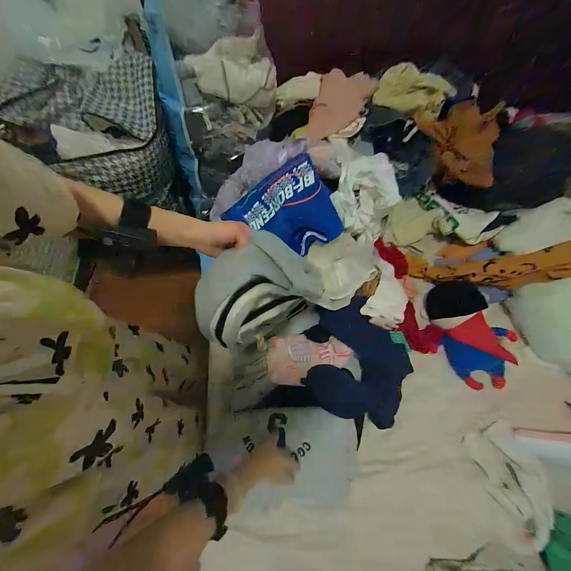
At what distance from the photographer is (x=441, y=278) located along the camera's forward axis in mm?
824

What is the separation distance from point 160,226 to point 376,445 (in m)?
0.76

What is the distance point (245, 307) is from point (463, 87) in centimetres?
93.6

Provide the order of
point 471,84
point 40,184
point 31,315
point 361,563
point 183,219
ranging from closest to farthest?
point 31,315 → point 40,184 → point 183,219 → point 361,563 → point 471,84

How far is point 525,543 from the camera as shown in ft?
1.90

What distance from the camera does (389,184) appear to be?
717 millimetres

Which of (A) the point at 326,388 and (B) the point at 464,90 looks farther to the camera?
(B) the point at 464,90

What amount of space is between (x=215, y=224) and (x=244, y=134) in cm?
54.4

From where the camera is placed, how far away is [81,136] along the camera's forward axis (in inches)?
27.29

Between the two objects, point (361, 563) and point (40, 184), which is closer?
point (40, 184)

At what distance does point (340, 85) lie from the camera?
2.761ft

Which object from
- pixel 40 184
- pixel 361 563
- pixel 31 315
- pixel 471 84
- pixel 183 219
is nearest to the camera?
pixel 31 315

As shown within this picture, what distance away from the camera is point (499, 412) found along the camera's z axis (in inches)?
27.87

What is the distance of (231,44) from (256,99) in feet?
0.43

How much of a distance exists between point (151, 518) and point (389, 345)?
2.059ft

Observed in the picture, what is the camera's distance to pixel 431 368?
0.77m

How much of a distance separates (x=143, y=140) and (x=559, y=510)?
141.9 cm

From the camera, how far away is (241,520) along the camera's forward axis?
2.029 feet

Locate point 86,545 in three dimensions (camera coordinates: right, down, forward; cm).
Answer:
(-23.9, 31.4, 30.6)

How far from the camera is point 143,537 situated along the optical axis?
329 mm

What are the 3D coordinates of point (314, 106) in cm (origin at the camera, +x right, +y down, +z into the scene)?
(10.1, -61.0, 86.8)

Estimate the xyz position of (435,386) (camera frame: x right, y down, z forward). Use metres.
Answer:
(0.442, 0.298, 0.748)
